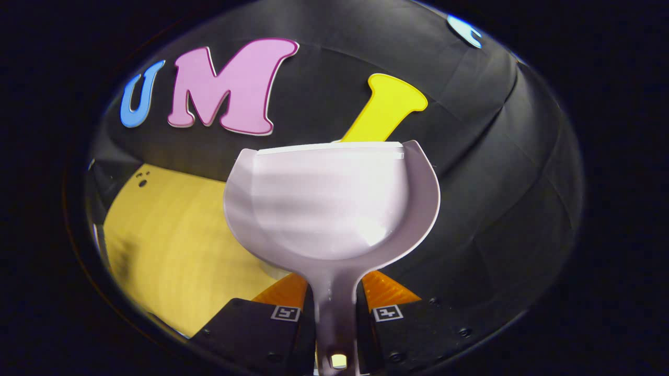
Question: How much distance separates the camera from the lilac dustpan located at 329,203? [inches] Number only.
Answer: 6.6

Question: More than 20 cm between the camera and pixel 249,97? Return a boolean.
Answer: True

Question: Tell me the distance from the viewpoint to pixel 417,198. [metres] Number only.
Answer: 0.150

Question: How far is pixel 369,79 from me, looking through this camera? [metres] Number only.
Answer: 0.270

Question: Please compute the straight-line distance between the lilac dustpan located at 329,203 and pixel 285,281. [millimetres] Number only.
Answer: 95

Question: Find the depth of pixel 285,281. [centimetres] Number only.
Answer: 10.3

